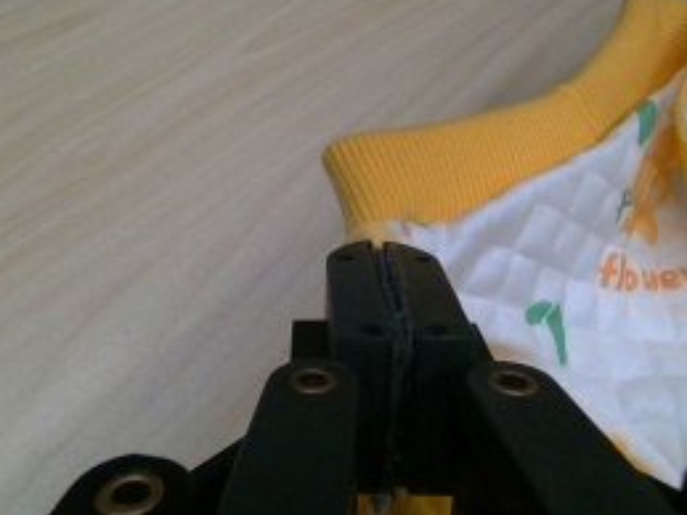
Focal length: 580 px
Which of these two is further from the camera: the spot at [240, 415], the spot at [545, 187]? the spot at [240, 415]
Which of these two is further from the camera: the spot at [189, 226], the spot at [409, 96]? the spot at [409, 96]
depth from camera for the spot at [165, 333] 6.9 inches
